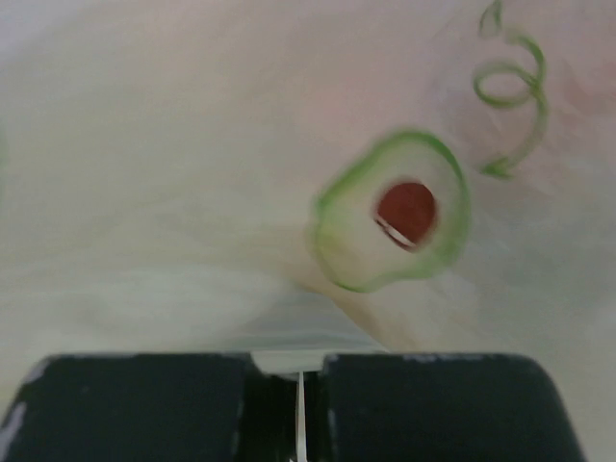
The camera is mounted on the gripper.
### Which lies at the greater depth: point (140,256) or point (273,97)? Tell me briefly.
Point (140,256), I'd say.

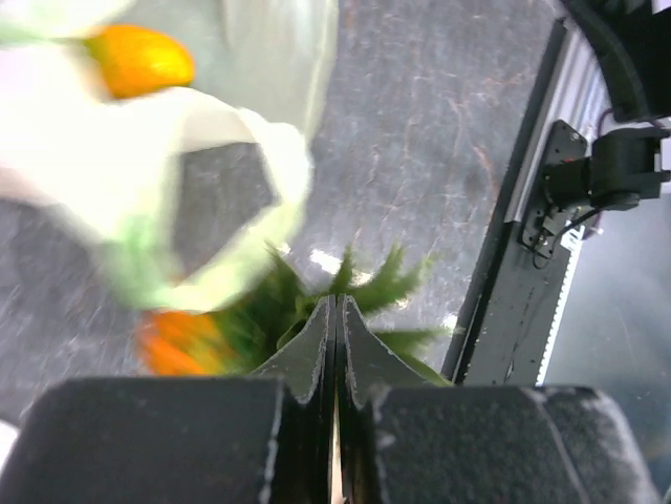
### Which lies at the greater depth: point (316,121) or point (106,461)? Tell me briefly.
Point (316,121), I'd say.

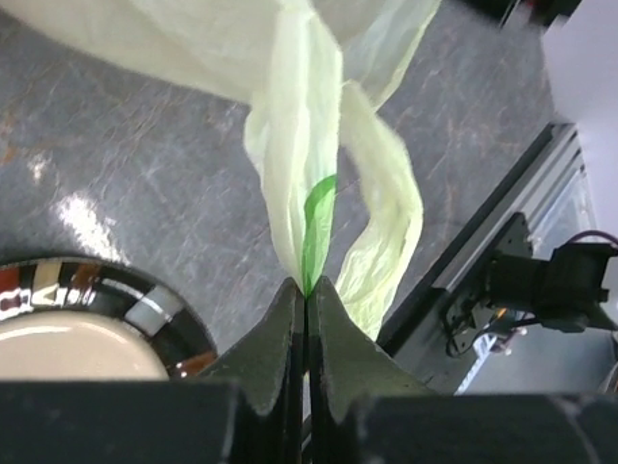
### Which lies at the greater depth: point (241,227) or point (96,173)? Tell me briefly.
Point (241,227), I'd say.

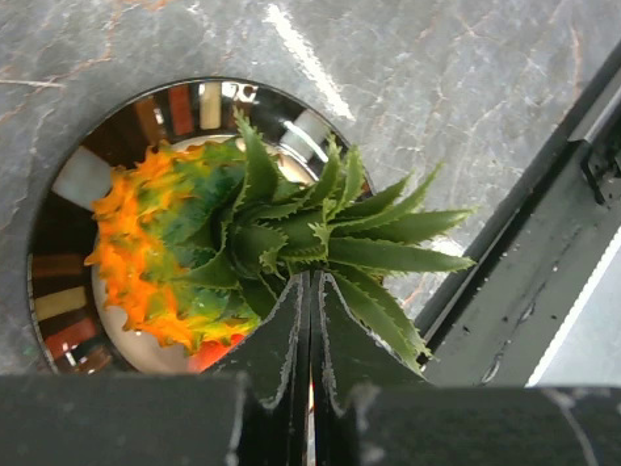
### Which lies at the greater depth: point (152,166) or point (449,169)? Tell me briefly.
Point (449,169), I'd say.

